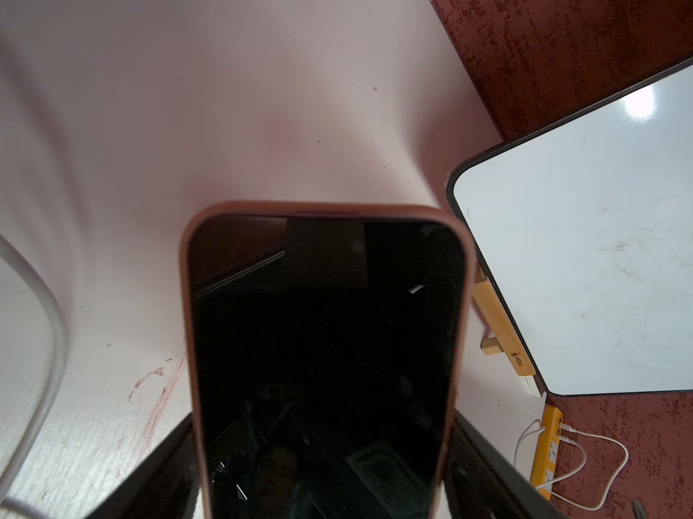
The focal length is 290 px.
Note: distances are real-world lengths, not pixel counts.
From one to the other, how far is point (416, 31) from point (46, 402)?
38.8cm

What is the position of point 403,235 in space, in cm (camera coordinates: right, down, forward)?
(1.4, -0.6, 7.5)

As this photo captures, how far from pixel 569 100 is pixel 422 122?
0.738 ft

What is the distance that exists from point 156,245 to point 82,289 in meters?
0.038

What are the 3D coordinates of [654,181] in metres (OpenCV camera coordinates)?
(0.215, -0.052, 0.224)

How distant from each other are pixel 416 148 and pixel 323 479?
287 millimetres

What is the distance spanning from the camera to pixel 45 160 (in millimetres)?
122

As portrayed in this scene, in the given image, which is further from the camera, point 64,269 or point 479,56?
point 479,56

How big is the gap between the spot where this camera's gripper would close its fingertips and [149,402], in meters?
0.122

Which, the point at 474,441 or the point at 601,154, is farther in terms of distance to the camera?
the point at 601,154

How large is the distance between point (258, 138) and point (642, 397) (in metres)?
0.811

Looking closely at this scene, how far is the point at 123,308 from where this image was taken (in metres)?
0.144

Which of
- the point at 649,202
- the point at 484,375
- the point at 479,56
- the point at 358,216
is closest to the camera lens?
the point at 358,216

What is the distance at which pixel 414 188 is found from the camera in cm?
30.7

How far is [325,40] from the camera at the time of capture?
0.224 meters

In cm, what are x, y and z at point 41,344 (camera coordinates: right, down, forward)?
(-14.3, 3.7, 12.4)

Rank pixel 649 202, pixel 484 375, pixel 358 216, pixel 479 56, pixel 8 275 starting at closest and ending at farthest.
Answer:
1. pixel 358 216
2. pixel 8 275
3. pixel 649 202
4. pixel 479 56
5. pixel 484 375

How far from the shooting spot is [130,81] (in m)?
0.142

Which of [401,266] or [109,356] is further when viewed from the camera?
[109,356]

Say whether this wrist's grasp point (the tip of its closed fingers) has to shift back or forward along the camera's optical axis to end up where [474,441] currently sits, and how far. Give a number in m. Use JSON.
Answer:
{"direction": "back", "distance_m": 0.017}

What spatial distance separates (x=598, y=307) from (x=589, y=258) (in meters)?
0.076

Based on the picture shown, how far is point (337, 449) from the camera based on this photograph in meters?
0.087

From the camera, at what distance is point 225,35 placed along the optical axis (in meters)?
0.174

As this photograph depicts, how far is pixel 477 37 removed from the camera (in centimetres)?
36.2

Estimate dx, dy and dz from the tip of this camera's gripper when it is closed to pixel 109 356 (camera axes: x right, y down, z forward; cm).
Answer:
(-11.5, -0.2, 4.7)

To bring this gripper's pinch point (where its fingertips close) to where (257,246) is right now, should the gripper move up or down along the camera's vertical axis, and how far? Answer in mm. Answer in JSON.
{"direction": "up", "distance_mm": 53}

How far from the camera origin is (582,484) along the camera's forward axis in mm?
603
